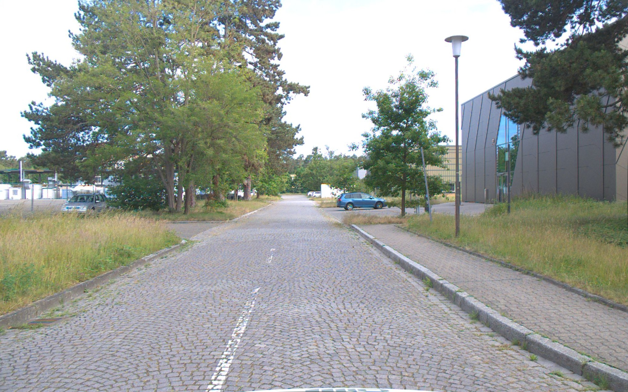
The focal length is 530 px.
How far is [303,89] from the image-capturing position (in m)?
41.7

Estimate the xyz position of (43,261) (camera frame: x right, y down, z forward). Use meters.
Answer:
(-4.97, 1.18, 9.51)

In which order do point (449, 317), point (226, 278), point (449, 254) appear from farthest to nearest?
point (449, 254) > point (226, 278) > point (449, 317)

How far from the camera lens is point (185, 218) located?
1127 inches

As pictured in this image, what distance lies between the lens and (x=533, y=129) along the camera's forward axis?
18966mm

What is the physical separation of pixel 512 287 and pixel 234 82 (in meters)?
24.8

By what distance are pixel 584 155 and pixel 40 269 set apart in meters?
31.5

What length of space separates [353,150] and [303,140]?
147 feet

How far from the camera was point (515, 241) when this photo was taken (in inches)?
498

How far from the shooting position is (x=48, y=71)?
118ft

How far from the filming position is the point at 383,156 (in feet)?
82.2

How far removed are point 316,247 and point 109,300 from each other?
756cm

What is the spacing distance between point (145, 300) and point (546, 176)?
113 feet

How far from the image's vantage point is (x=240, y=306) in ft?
23.5

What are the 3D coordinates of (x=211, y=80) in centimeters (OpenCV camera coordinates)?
(-541, -537, 2644)

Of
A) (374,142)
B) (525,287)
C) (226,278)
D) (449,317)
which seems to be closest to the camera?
(449,317)

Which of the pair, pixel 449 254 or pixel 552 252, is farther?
pixel 449 254

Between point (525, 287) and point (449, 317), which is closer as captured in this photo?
point (449, 317)

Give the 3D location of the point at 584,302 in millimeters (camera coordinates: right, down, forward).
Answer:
(3484, 1379, 6934)

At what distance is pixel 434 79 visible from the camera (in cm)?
2626

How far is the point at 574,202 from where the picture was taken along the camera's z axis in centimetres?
2827

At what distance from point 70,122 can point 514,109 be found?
2852cm

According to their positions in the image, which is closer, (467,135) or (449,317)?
(449,317)
